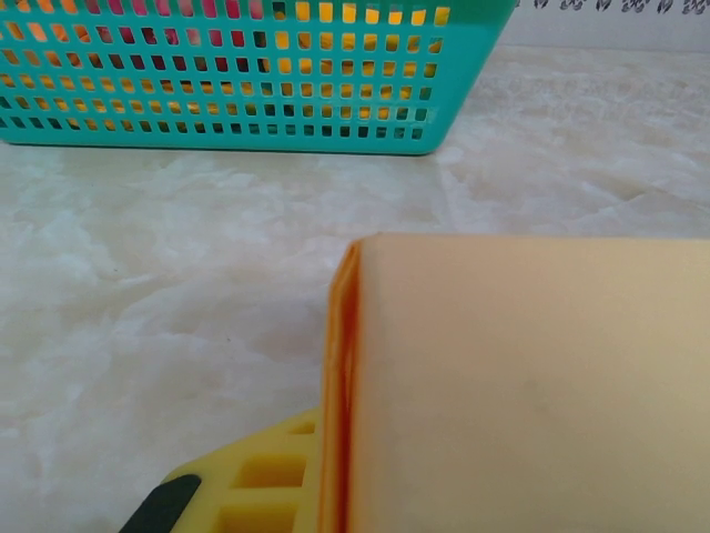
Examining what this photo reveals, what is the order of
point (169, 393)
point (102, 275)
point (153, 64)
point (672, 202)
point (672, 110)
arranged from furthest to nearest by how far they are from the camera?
1. point (672, 110)
2. point (672, 202)
3. point (153, 64)
4. point (102, 275)
5. point (169, 393)

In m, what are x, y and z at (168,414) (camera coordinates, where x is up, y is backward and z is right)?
(-0.050, -0.150, -0.062)

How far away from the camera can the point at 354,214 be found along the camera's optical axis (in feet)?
0.764

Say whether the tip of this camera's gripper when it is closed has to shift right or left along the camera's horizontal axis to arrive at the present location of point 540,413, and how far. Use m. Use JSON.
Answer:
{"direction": "right", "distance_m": 0.026}

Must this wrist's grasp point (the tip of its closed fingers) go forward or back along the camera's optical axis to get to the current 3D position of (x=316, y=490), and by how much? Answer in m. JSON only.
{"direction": "back", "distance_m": 0.034}

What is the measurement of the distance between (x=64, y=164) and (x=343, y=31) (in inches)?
7.16

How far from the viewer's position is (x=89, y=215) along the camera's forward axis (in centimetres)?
22.4

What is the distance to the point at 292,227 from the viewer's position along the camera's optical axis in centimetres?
22.3

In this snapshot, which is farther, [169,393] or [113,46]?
[113,46]

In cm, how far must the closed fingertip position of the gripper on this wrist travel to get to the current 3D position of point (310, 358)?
7.6

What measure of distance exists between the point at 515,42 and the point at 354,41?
0.986ft

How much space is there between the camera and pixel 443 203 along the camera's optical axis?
24.2 centimetres

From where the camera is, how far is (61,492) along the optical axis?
0.432 ft

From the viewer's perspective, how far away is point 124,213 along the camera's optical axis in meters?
0.227

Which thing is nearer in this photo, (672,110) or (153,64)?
(153,64)

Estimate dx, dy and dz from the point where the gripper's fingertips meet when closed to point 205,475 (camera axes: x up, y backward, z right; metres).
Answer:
(0.005, 0.031, -0.021)

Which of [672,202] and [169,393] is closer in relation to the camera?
[169,393]

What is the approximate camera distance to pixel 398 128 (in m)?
0.259

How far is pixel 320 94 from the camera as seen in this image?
0.233 meters

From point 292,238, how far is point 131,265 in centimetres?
7.6

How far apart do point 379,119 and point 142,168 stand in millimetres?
143

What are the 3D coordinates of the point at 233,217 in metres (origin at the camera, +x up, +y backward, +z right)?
(0.028, -0.228, -0.060)

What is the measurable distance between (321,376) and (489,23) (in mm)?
176

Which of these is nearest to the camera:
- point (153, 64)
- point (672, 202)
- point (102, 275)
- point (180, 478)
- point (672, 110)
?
point (180, 478)

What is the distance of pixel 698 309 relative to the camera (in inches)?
2.82

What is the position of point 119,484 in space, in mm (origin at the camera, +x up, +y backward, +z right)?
(-66, -134, -71)

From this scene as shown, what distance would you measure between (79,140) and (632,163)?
13.75 inches
